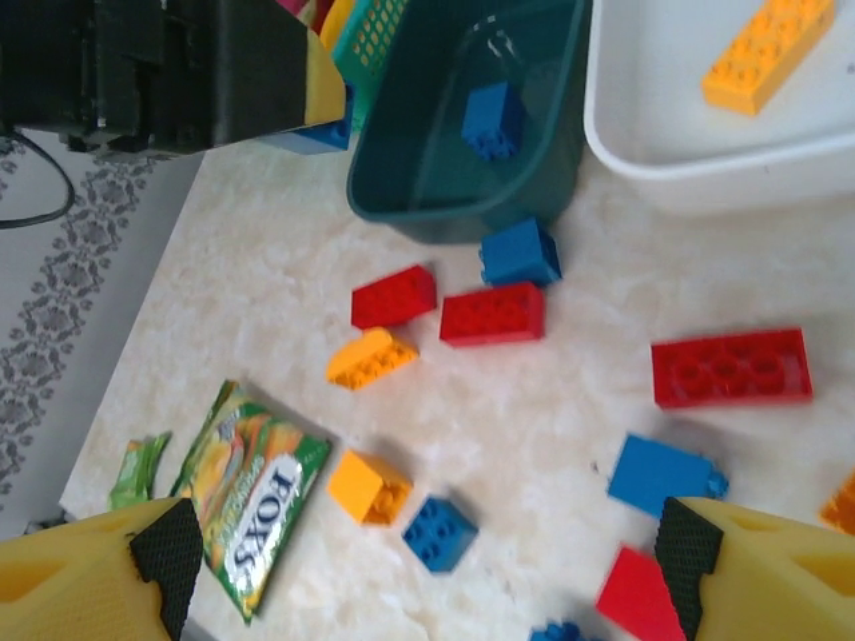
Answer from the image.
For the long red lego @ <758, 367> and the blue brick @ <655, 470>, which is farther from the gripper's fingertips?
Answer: long red lego
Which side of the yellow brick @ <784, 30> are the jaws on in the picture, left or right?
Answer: left
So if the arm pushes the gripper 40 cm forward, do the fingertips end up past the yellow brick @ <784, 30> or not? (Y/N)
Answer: Y
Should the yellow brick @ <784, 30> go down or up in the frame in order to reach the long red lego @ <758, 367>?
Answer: down
